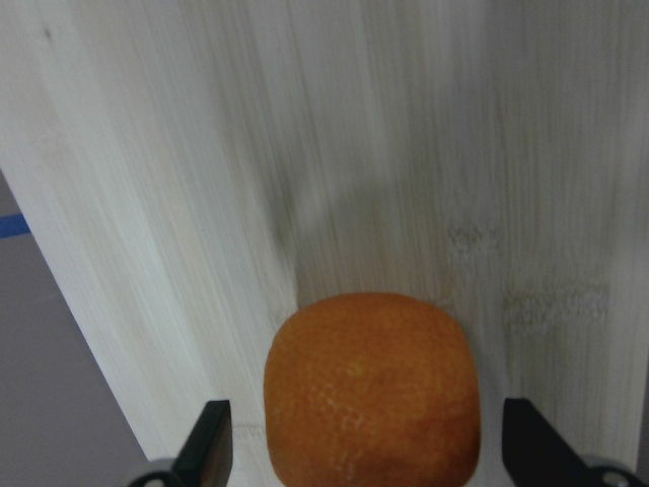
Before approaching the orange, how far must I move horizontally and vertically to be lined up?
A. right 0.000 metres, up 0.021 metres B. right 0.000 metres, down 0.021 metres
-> A
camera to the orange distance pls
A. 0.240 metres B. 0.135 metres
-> B
